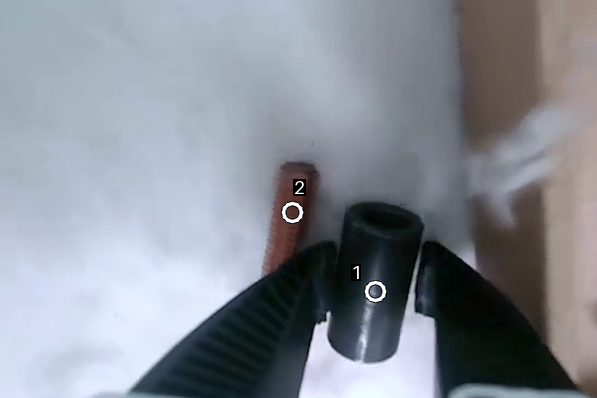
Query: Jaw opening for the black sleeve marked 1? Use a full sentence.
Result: Width-wise, the black sleeve marked 1 comes in at 0.018 m.
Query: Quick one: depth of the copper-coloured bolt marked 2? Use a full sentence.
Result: The copper-coloured bolt marked 2 is at a depth of 0.115 m.
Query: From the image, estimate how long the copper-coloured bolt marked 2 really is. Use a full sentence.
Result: Taking its longest dimension, the copper-coloured bolt marked 2 measures about 0.025 m.
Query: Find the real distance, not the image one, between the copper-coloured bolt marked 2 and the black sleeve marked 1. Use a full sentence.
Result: As the crow flies, the copper-coloured bolt marked 2 to the black sleeve marked 1 is 0.027 m.
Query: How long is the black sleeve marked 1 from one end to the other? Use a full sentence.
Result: The length of the black sleeve marked 1 is about 0.040 m.
